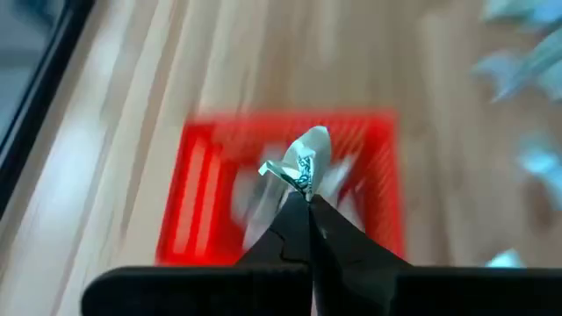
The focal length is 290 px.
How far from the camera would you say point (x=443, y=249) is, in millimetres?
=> 210
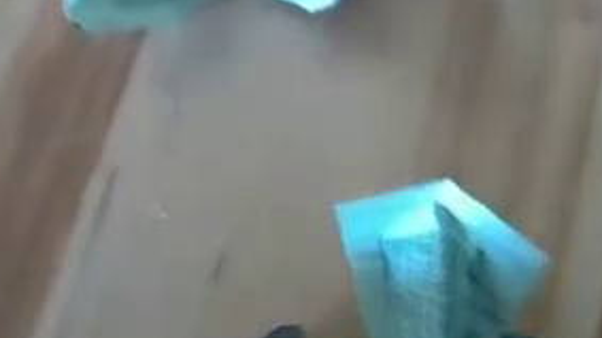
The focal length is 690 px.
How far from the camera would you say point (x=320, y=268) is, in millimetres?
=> 112
